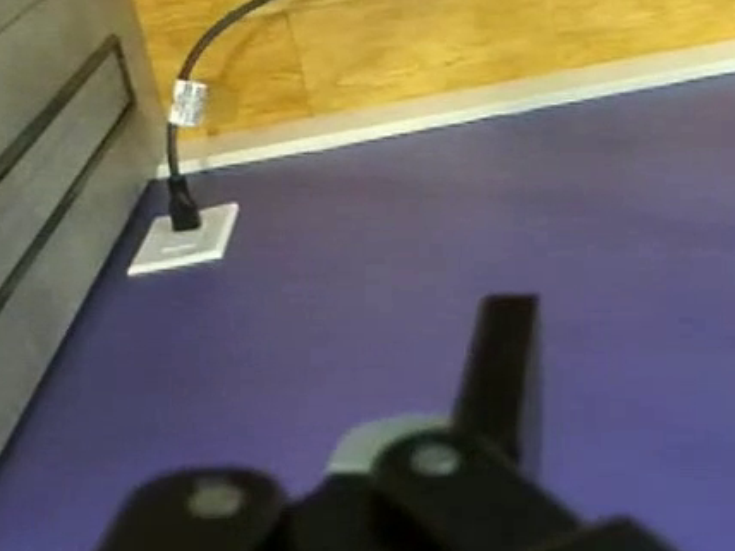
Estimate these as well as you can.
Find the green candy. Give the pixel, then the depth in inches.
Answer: I don't see the green candy anywhere in the frame.
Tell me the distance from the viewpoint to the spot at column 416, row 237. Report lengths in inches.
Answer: roughly 40.5 inches
